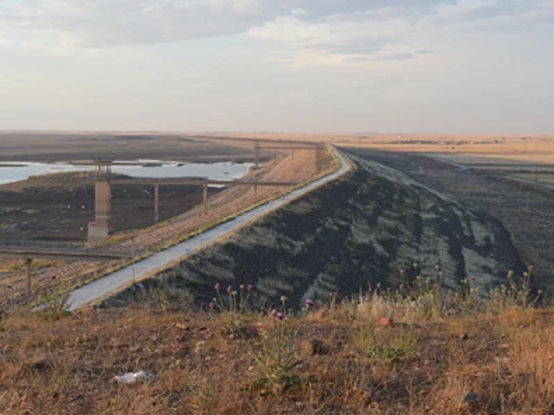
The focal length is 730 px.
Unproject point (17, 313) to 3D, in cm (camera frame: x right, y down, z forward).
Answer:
(-446, 182, 1214)

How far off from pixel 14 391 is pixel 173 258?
698 inches

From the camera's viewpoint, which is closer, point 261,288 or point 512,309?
point 512,309

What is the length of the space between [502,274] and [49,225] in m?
34.8

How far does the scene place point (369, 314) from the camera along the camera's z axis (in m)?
10.6

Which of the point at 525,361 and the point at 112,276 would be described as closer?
the point at 525,361

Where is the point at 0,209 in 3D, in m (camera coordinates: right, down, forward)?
(-24.55, 0.22, 62.47)

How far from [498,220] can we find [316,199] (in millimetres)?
18297

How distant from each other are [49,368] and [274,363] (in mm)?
2434

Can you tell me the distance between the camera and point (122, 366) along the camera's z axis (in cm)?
736

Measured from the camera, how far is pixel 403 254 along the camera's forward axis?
117 feet

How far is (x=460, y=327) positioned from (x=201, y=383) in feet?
12.4

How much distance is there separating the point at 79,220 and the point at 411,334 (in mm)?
52395

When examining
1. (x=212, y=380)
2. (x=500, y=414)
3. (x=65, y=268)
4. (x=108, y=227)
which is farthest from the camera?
(x=108, y=227)

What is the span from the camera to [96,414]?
5.69m

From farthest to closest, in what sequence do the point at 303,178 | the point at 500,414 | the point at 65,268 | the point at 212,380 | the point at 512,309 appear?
the point at 303,178, the point at 65,268, the point at 512,309, the point at 212,380, the point at 500,414

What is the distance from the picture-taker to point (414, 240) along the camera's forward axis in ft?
131

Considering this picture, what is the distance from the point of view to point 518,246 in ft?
140

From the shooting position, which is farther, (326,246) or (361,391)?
(326,246)

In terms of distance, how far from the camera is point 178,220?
4630 cm

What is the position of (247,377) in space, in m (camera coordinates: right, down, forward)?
(-0.28, 1.52, 6.55)

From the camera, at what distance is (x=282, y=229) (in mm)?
30548

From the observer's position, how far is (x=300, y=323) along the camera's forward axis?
9.72m
